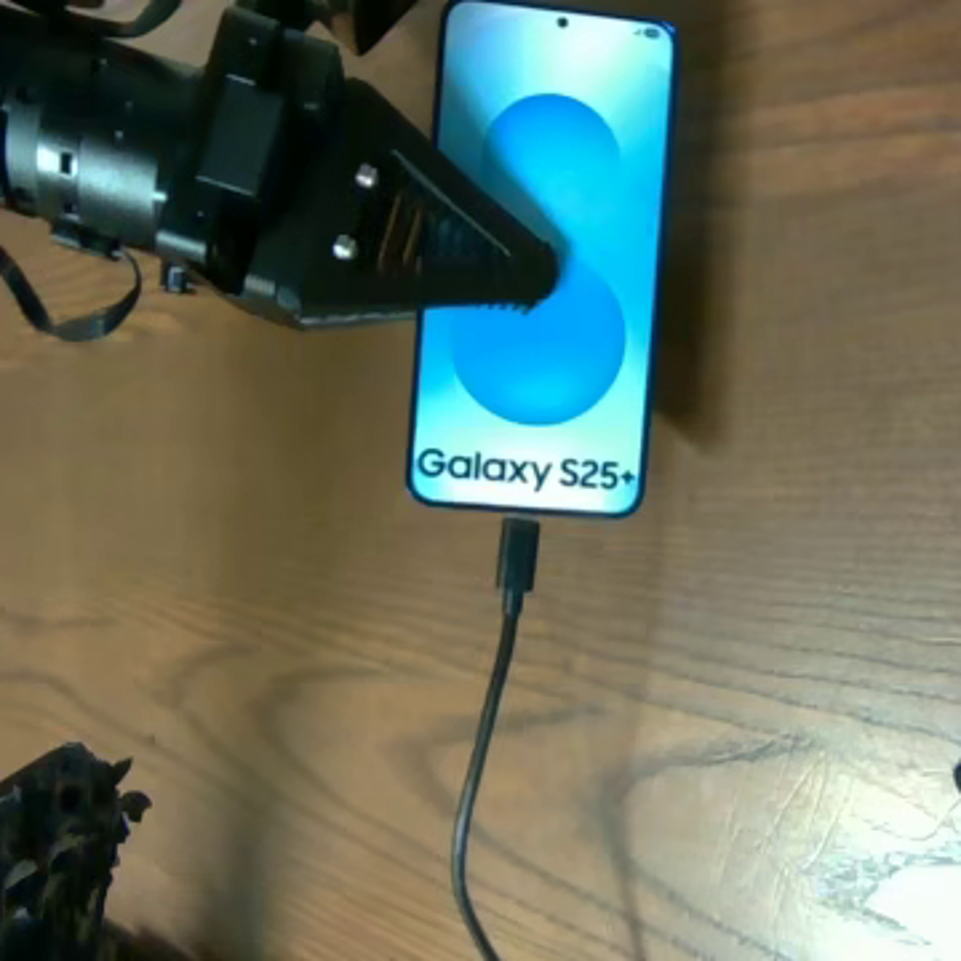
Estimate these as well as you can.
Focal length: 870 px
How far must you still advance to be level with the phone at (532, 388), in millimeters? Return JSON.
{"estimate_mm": 180}
